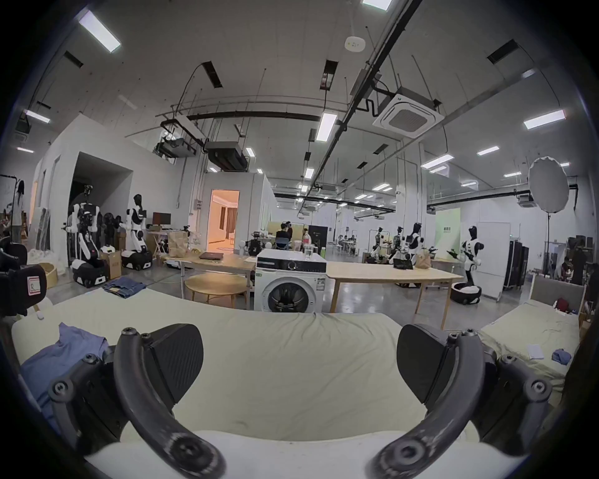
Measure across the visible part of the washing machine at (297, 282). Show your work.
Physical span: about 57.3 cm
Edges: (255, 279), (324, 284)
Span in the image = sqrt((324 - 255)^2 + (284 - 279)^2) = 69 px
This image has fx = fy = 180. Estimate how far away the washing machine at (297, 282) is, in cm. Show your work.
Depth = focal length * physical span / span in the image = 180 * 57.3 / 69 = 149.5 cm
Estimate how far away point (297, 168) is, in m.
8.267
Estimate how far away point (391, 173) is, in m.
6.900
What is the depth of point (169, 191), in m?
4.738
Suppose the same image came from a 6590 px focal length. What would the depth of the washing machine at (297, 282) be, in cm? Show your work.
Depth = focal length * physical span / span in the image = 6590 * 57.3 / 69 = 5472.6 cm
